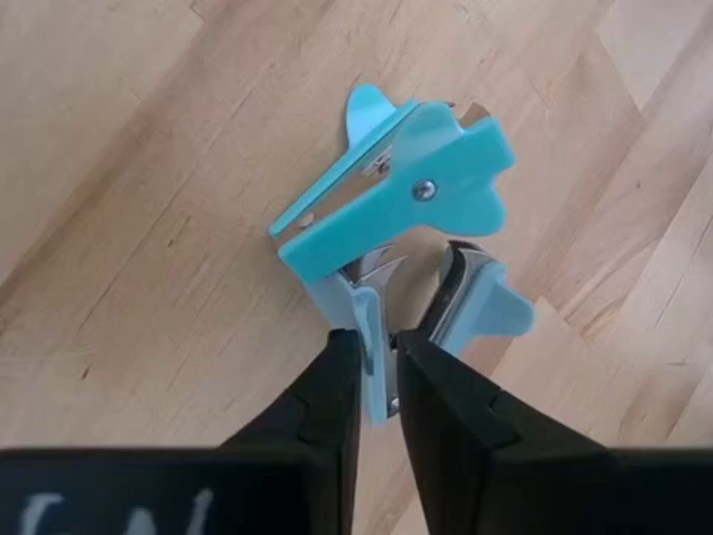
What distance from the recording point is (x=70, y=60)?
9.2cm

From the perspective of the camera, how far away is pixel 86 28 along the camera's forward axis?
3.65 inches

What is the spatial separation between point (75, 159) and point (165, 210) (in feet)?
0.067

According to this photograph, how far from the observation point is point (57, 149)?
3.71 inches

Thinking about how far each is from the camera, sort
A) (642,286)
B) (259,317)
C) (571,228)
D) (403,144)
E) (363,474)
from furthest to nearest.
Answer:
(642,286) → (571,228) → (363,474) → (259,317) → (403,144)

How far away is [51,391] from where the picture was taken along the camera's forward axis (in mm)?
102

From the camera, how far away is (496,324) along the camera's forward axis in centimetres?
12.9

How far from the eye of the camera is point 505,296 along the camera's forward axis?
0.125 m

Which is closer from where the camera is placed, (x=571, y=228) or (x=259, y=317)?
(x=259, y=317)

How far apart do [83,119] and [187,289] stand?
0.042 meters

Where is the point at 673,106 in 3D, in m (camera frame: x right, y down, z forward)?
(0.125, -0.064, 0.194)

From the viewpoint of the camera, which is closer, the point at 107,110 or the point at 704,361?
the point at 107,110

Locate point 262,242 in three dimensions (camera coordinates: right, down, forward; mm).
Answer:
(-24, -6, 120)

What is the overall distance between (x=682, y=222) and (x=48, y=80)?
237mm

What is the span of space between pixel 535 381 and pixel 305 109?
5.26 inches

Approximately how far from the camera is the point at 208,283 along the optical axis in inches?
4.52

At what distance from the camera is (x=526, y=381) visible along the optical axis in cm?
18.3

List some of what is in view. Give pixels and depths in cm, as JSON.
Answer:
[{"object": "teal staple remover", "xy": [400, 177], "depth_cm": 9.5}]
